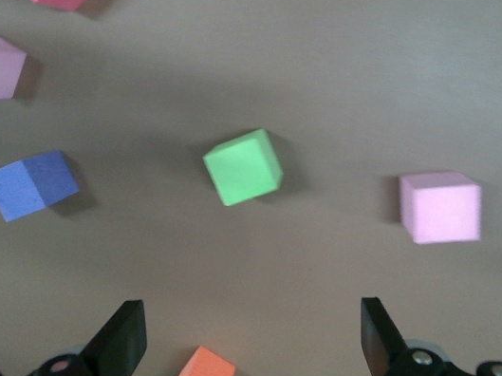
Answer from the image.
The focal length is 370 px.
For the green block located at x=243, y=165 and the light blue block located at x=30, y=184, the object farther from the fingertips of the gripper is the light blue block.
Given the pink foam cube located at x=439, y=201 and the orange-red block located at x=207, y=374, the object closer to the gripper's fingertips is the pink foam cube.
